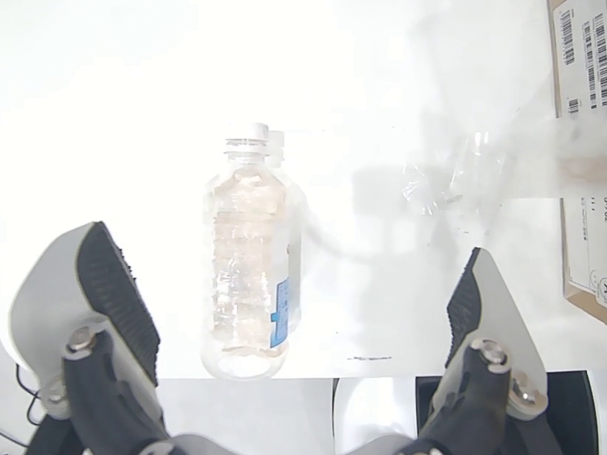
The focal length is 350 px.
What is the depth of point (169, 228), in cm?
30.0
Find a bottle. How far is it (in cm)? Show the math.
Pixel: (246, 202)
Opposite edges: (244, 378), (248, 125)
Apparent size = sqrt((248 - 244)^2 + (378 - 125)^2) = 253 px
Physical size ≈ 17.3 cm
Distance = focal length * physical size / apparent size = 350 * 17.3 / 253 = 23.9 cm
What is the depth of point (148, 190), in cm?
29.6
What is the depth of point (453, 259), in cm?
27.8
